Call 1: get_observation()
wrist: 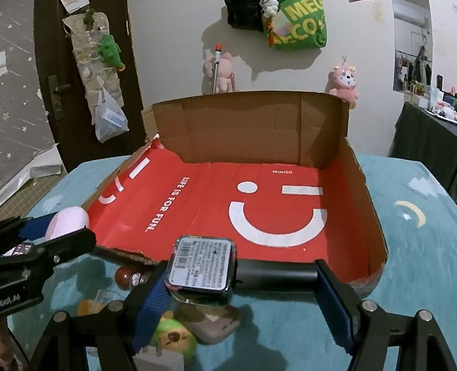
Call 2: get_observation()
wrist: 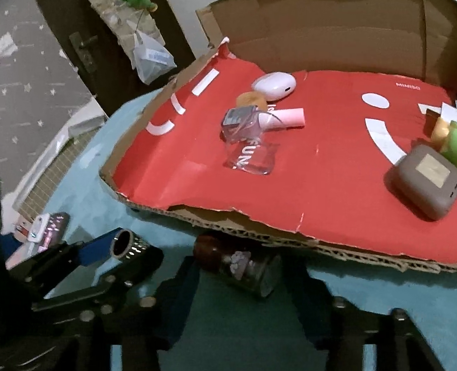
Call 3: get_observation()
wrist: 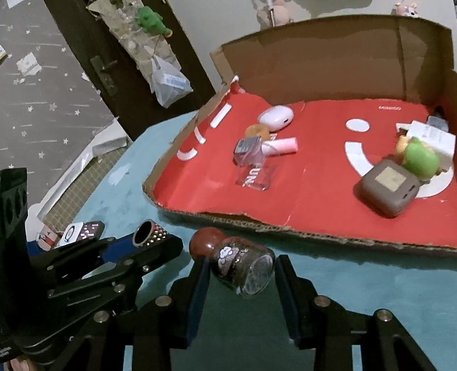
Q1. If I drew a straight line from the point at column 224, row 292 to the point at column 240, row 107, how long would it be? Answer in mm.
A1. A straight line from the point at column 224, row 292 to the point at column 240, row 107 would be 281 millimetres long.

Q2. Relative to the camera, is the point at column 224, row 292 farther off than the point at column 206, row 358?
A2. Yes

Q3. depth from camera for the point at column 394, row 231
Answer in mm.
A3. The point at column 394, row 231 appears at a camera distance of 132 millimetres.

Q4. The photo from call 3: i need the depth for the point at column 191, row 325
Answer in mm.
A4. The estimated depth of the point at column 191, row 325 from the camera is 68 millimetres.

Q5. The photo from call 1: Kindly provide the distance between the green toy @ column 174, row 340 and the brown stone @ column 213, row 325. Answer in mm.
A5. The distance from the green toy @ column 174, row 340 to the brown stone @ column 213, row 325 is 35 millimetres.

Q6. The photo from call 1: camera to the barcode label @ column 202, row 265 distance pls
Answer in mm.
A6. The range from the camera to the barcode label @ column 202, row 265 is 100 millimetres.

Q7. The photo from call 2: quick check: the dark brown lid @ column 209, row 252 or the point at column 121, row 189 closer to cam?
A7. Between the dark brown lid @ column 209, row 252 and the point at column 121, row 189, the one that comes first in depth is the dark brown lid @ column 209, row 252.

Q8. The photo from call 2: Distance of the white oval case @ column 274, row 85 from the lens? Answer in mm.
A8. Seen from the camera, the white oval case @ column 274, row 85 lies at a depth of 219 millimetres.

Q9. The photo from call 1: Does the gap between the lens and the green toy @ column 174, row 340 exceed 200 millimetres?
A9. No

